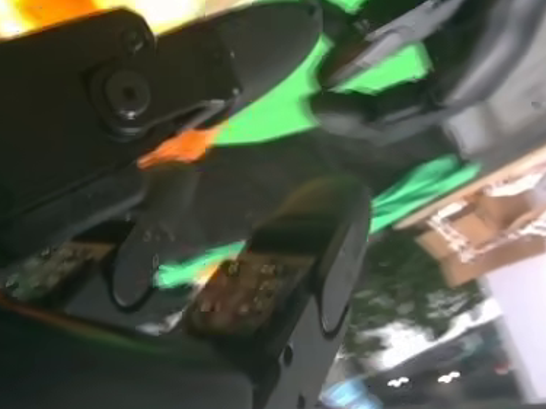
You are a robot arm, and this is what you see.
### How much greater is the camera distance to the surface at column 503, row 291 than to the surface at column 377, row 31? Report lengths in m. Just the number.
2.42

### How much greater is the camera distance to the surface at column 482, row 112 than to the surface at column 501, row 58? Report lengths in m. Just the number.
1.99

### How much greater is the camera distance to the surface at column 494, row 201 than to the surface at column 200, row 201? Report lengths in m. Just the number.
1.22

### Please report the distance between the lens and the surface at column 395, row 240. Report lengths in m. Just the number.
4.52

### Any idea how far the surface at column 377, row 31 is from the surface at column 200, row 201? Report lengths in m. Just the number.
0.78

